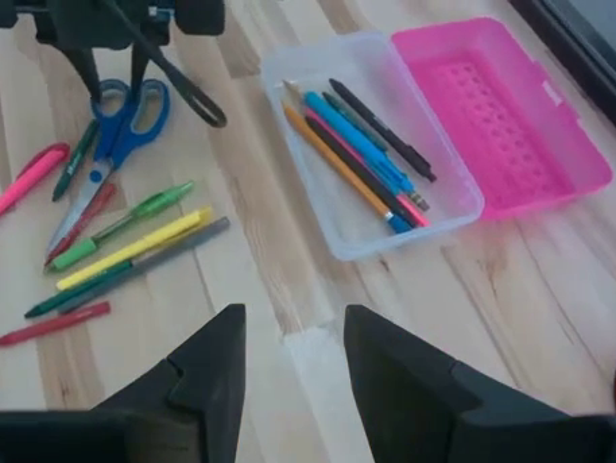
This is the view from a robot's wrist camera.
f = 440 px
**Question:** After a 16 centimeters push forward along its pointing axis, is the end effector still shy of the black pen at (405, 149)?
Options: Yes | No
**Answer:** Yes

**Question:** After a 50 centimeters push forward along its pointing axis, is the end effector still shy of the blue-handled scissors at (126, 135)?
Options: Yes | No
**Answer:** No

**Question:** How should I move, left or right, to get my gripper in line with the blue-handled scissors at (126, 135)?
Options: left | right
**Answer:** left

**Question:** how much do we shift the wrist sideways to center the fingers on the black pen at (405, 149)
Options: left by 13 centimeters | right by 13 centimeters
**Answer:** right by 13 centimeters

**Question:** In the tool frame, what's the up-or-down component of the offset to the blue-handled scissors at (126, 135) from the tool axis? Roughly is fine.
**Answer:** Up by 1 centimeter.

